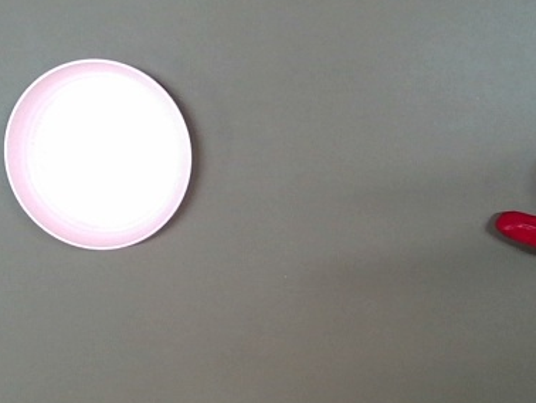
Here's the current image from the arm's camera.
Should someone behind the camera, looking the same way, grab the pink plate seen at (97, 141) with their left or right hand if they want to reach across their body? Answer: Right.
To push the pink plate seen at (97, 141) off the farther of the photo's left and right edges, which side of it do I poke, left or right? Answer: Left.
